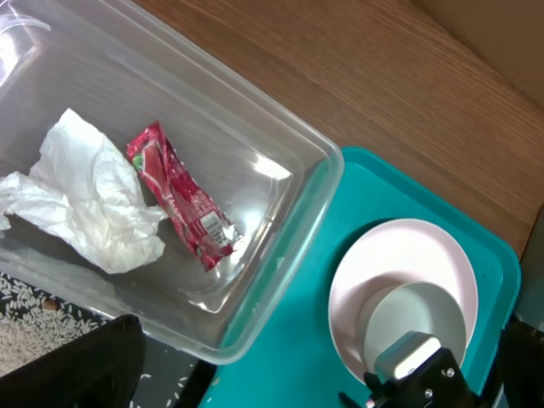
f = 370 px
Prompt: How far sideways must you move the gripper to be aligned with the white napkin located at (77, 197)?
[a] left by 19 centimeters
[b] right by 19 centimeters
Response: a

Prompt: Going 30 centimeters along the direction the fingers point: short of the white napkin still?
[a] No
[b] Yes
Response: a

Prompt: What is the remaining forward travel for the fingers to reach the red wrapper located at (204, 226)?
[a] 38 centimeters
[b] 21 centimeters
Response: b

Prompt: The round plate located at (405, 253) closer than 50 centimeters to the fingertips?
[a] No
[b] Yes
Response: b

